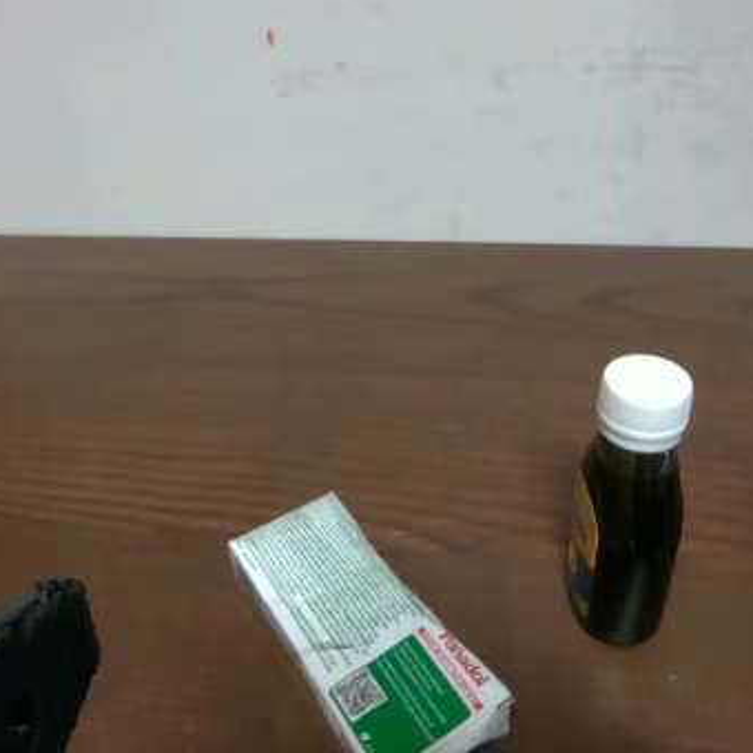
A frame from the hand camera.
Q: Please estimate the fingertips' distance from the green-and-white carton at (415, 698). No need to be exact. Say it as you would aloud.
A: Fifteen centimetres
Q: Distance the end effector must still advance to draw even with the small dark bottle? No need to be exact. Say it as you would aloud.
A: Thirteen centimetres
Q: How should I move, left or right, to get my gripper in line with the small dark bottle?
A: Right
